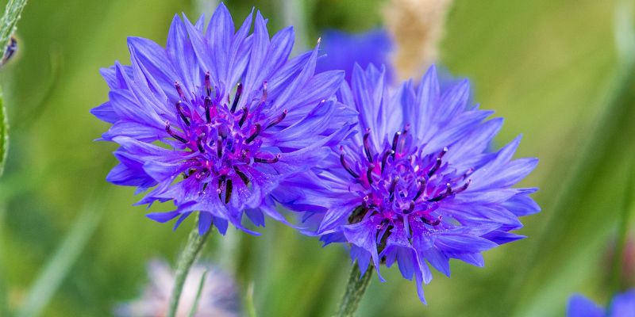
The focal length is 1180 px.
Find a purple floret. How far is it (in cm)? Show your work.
Position in the image: (416, 180)
Edge pixels: (275, 192), (535, 189)
Apparent size = √((535 − 275)² + (192 − 189)²) = 260 px
True size ≈ 4.0 cm
Distance from the camera = focal length × true size / apparent size = 1180 × 4.0 / 260 = 18.2 cm
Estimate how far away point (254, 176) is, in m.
0.171
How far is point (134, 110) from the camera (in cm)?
16.6
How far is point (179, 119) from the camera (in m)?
0.177
